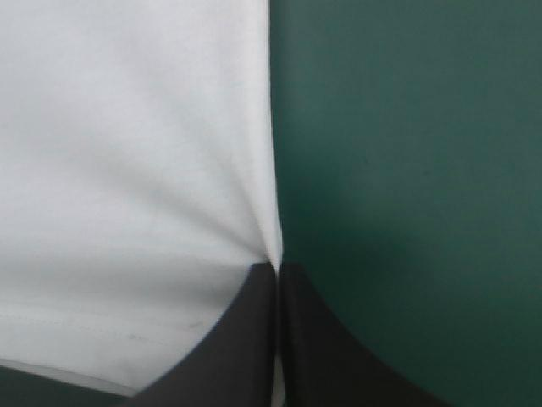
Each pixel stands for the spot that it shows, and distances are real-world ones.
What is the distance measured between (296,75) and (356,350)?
13.3cm

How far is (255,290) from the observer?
0.100 metres

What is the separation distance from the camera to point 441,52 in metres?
0.180

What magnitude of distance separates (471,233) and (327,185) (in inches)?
2.49

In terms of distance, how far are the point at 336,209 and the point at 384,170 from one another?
27 mm

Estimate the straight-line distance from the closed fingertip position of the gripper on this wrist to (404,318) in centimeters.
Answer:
8.5

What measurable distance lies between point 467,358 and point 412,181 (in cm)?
7.7

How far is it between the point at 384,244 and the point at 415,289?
0.89 inches

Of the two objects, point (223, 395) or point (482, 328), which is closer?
point (223, 395)

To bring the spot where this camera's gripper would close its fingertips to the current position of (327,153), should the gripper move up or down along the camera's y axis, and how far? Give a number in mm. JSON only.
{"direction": "up", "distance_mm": 46}

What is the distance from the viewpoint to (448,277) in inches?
7.02

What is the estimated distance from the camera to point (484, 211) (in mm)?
177

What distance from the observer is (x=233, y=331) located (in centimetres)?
8.3

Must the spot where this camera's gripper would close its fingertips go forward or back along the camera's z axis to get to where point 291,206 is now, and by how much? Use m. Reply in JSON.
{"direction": "forward", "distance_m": 0.062}

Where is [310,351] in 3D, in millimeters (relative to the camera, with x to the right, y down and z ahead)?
(7, 30, 75)

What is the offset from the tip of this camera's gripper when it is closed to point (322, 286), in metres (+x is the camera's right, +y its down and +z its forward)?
(0.022, 0.013, 0.061)

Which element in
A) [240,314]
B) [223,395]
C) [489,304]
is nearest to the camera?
[223,395]

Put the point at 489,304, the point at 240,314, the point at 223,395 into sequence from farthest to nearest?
the point at 489,304 → the point at 240,314 → the point at 223,395

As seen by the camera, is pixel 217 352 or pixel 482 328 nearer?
pixel 217 352

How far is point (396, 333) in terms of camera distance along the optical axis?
0.181 m

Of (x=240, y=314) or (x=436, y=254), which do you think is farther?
(x=436, y=254)

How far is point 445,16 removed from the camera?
18.0 centimetres

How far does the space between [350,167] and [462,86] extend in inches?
2.30

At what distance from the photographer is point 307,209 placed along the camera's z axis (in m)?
0.185

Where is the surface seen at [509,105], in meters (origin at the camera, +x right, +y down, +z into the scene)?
(0.101, -0.033, 0.177)

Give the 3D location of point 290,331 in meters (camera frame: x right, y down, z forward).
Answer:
(0.004, 0.031, 0.088)

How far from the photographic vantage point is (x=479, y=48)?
179 millimetres
